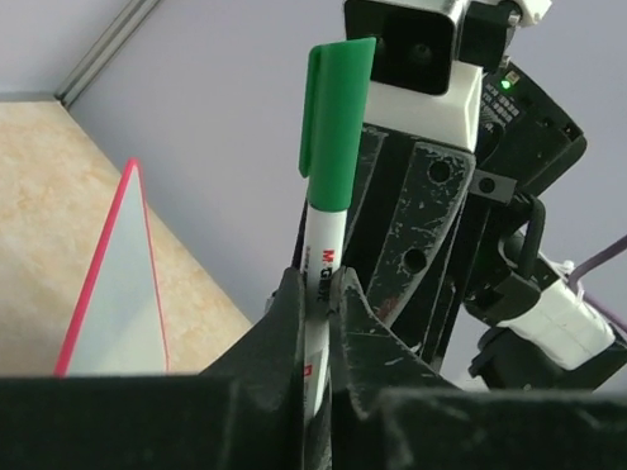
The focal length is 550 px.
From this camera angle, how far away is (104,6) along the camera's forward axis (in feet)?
2.814

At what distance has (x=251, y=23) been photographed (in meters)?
0.889

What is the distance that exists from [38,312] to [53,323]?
0.021 meters

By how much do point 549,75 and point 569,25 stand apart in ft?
0.236

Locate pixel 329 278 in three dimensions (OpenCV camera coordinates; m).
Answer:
(0.004, 0.010, 0.135)

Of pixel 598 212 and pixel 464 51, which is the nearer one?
pixel 464 51

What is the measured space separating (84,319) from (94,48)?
745 mm

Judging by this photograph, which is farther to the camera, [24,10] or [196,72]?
[196,72]

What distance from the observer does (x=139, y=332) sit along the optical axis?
519 millimetres

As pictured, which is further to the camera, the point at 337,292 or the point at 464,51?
the point at 464,51

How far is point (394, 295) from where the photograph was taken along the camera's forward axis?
0.607ft

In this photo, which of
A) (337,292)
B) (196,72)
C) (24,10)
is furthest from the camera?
(196,72)

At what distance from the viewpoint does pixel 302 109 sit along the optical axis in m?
0.907

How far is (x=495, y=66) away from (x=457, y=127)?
0.026 meters

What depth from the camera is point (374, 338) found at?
9.4 centimetres

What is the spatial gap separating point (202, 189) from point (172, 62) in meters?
0.225

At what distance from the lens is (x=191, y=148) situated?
38.09 inches

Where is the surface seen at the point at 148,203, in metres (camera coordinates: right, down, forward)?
(-0.303, -0.059, 1.011)

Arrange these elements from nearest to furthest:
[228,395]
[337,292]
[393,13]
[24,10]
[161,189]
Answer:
[228,395]
[337,292]
[393,13]
[24,10]
[161,189]

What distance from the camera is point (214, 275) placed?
3.336ft

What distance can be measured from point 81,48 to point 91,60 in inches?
1.46

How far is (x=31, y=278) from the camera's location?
25.67 inches

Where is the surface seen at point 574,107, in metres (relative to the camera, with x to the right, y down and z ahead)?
(0.379, -0.186, 0.777)
